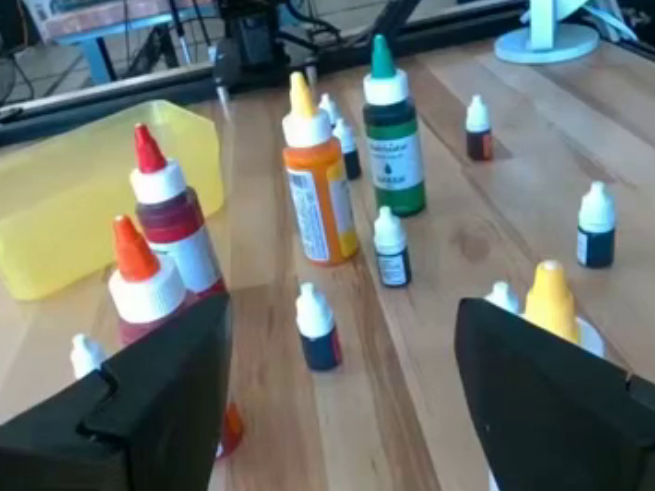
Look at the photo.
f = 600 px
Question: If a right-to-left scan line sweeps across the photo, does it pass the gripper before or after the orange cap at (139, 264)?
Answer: Before.

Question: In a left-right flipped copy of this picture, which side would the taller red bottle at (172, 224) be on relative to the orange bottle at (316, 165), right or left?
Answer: Right.

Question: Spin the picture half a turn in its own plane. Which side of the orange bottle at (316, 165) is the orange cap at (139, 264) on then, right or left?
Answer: Right.

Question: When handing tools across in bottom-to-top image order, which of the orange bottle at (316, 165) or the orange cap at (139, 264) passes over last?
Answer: The orange bottle.

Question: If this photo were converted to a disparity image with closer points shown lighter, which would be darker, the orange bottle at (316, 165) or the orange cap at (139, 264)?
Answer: The orange bottle.

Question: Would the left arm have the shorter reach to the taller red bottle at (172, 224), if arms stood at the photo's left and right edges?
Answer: Yes.

